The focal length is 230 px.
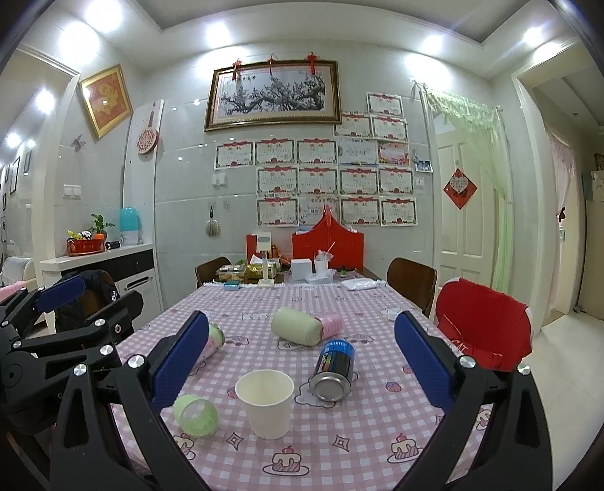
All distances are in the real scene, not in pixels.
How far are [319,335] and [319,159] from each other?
122.3 cm

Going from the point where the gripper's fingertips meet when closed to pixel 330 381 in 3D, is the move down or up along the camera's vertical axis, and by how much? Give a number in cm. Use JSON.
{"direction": "down", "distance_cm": 16.2}

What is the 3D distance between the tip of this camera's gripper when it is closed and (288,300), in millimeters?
712

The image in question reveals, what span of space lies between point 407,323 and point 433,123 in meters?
1.866

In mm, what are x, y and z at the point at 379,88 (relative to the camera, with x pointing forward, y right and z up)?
(1371, 588, 1172)

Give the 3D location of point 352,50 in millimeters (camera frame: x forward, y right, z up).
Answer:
(1332, 410, 1559)

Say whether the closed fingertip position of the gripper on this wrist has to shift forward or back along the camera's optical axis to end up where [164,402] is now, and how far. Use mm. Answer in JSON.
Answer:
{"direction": "back", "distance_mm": 68}

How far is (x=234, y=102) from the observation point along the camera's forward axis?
4.580 feet

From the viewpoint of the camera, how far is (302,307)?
2.451 ft

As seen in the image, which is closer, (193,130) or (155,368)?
(155,368)

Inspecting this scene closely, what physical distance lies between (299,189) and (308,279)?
673 mm

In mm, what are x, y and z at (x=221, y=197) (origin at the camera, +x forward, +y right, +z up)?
(1485, -529, 332)

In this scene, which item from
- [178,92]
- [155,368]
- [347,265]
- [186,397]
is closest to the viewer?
[155,368]

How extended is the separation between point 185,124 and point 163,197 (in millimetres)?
581

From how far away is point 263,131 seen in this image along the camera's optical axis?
1.432 meters

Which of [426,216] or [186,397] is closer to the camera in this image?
[186,397]

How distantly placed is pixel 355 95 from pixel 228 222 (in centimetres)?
127.4

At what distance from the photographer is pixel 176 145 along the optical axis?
1.445 metres

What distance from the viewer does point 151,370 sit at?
0.063 metres

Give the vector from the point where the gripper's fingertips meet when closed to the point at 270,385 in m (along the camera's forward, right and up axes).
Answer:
(0.152, -0.043, -0.156)

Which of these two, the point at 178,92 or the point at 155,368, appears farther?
the point at 178,92

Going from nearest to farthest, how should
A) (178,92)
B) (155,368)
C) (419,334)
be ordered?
(155,368)
(419,334)
(178,92)

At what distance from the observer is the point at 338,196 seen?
1469mm

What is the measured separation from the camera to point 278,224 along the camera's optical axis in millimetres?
1498

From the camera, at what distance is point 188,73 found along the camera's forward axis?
1.374 meters

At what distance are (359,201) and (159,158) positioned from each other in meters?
1.512

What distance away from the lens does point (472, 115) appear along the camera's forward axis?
1323 millimetres
